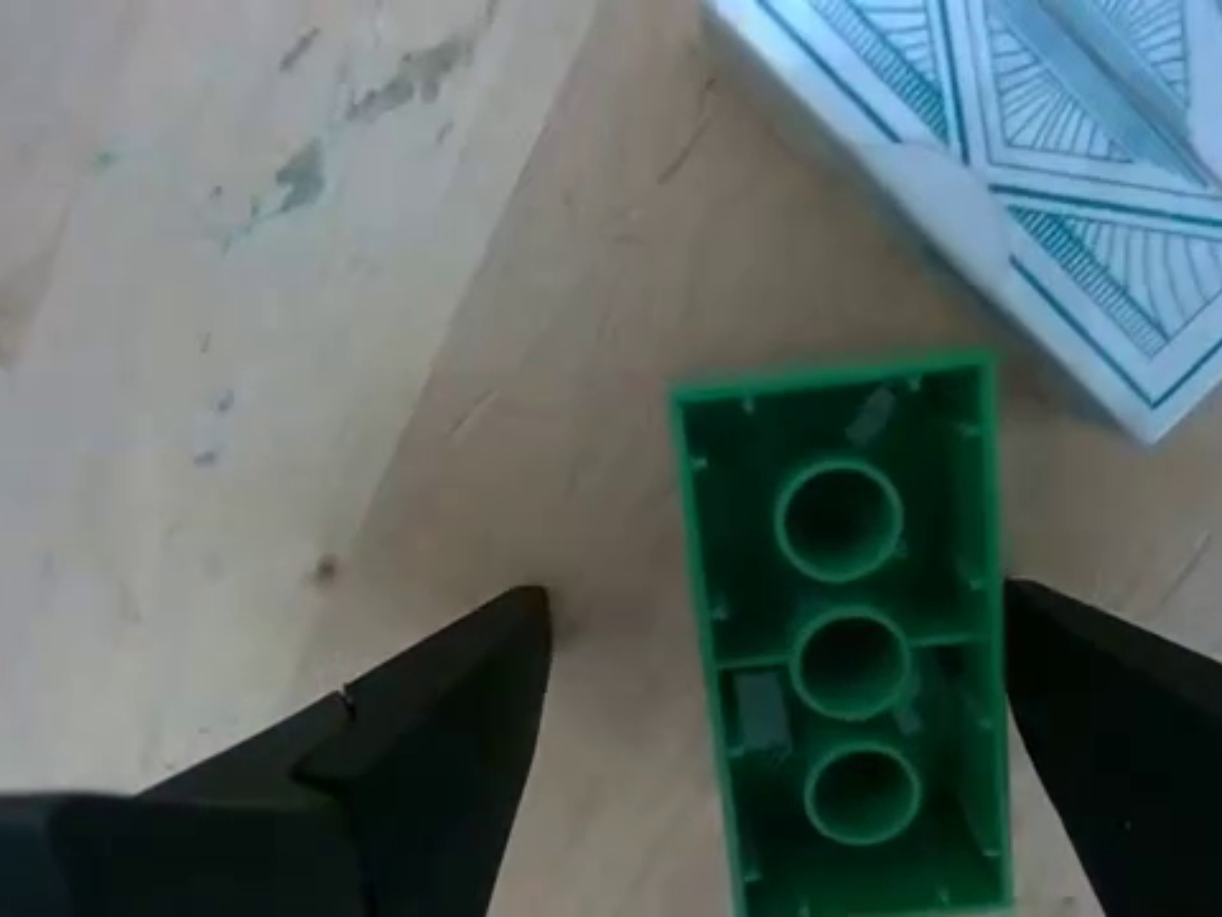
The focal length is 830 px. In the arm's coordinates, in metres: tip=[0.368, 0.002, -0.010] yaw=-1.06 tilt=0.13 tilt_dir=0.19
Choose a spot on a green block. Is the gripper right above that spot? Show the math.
Green block: at (831, 457)
Spot straight below the gripper: (765, 610)
Offset right in the image ≈ 0.004 m
Offset up in the image ≈ 0.025 m
Image right, in the arm's axes = (cos(yaw), sin(yaw)) = (cos(-1.06), sin(-1.06)) = (0.489, -0.872)
Image up, in the arm's axes = (-sin(yaw), cos(yaw)) = (0.872, 0.489)
Move = offset right × image right + offset up × image up = 0.004 × (0.489, -0.872) + 0.025 × (0.872, 0.489) = (0.024, 0.009) m
Target = tip + move = (0.368, 0.002) + (0.024, 0.009) = (0.392, 0.011) m
Distance to move = √(0.024² + 0.009²) = 0.026 m
Lined up (within 0.02 m)? 0.026 ≥ 0.02, so no
